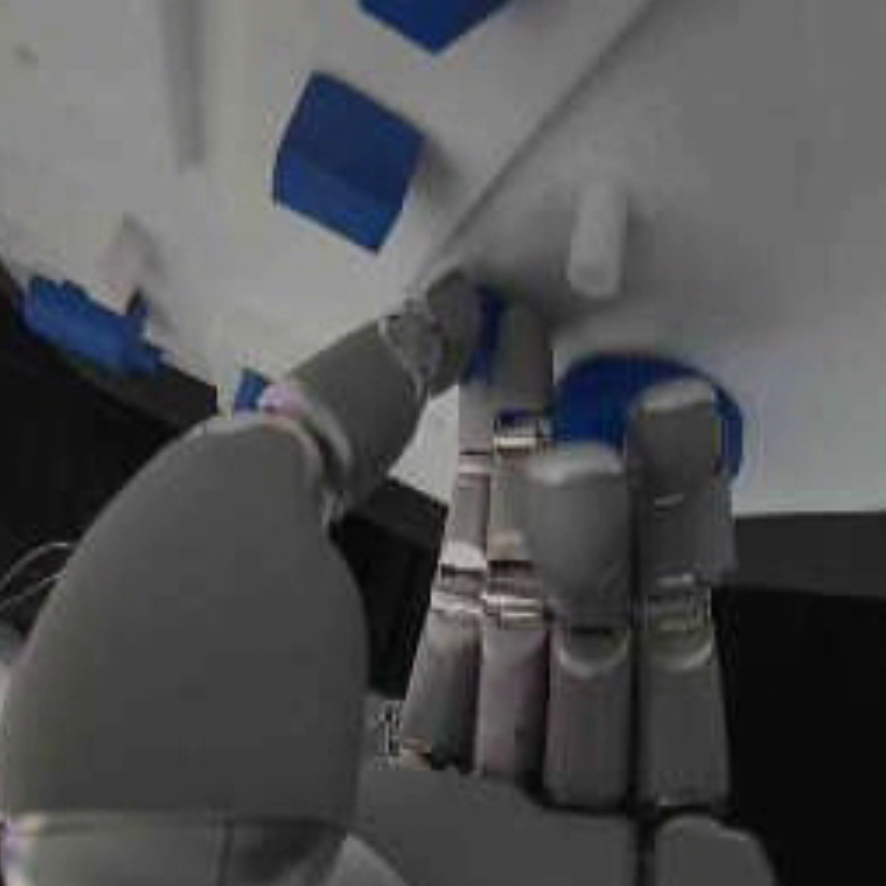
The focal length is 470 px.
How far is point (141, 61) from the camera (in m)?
0.07
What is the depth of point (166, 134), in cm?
9.2
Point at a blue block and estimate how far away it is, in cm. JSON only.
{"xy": [341, 159], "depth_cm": 6.8}
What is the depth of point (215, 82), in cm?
8.4
